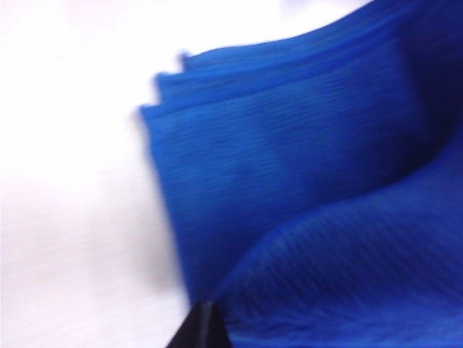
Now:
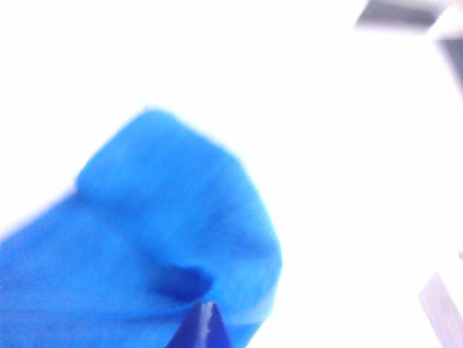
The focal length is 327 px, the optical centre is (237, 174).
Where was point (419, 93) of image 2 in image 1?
out of view
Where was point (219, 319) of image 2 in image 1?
on the gripper
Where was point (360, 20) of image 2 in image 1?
out of view
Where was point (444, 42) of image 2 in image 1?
out of view
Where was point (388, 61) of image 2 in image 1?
out of view
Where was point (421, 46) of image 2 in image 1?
out of view
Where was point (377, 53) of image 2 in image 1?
out of view
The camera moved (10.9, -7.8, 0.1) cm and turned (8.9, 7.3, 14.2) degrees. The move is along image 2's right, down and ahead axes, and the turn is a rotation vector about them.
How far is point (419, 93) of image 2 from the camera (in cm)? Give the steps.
Match in image 1: out of view, so can't triangulate
Estimated depth ≈ 54.2 cm
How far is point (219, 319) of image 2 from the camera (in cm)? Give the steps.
Match in image 1: it moves with the camera, so can't triangulate
Estimated depth ≈ 8.3 cm
